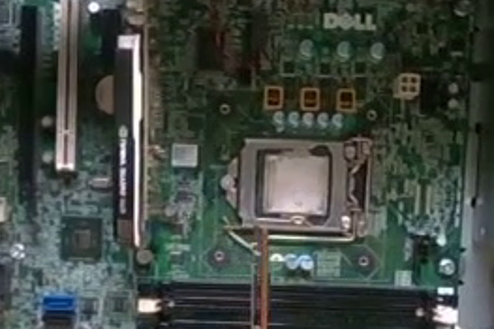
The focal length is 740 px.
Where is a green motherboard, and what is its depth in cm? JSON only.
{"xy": [307, 91], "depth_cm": 37.2}
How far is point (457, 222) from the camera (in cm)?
38.3
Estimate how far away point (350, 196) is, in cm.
37.9
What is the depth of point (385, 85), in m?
0.377
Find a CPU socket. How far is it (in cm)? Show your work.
Location: (286, 185)
Endpoints: (224, 180), (367, 188)
Span in pixels = √((367 - 224)² + (188 - 180)²) = 143 px
Physical span ≈ 7.3 cm
Depth = focal length × physical span / span in pixels = 740 × 7.3 / 143 = 37.8 cm
